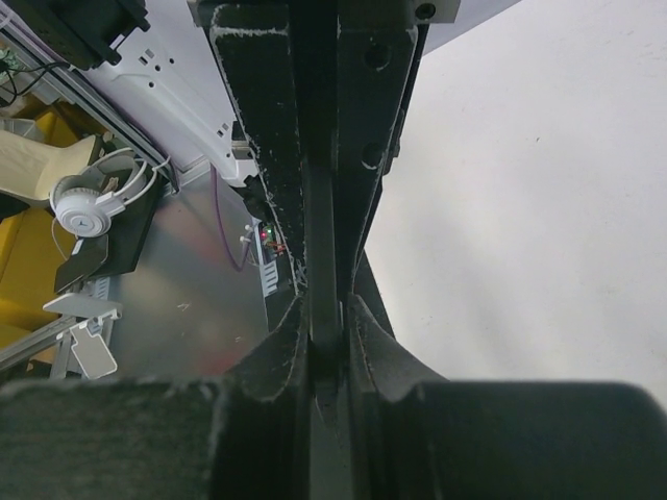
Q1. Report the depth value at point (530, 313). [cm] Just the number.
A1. 43.2

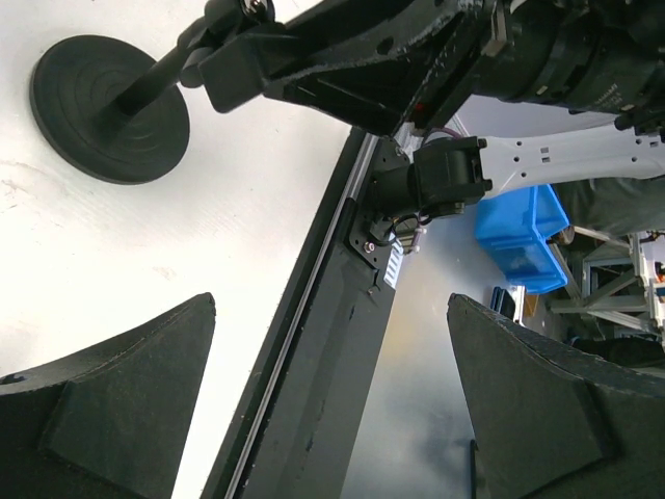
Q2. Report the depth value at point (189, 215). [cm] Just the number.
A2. 35.0

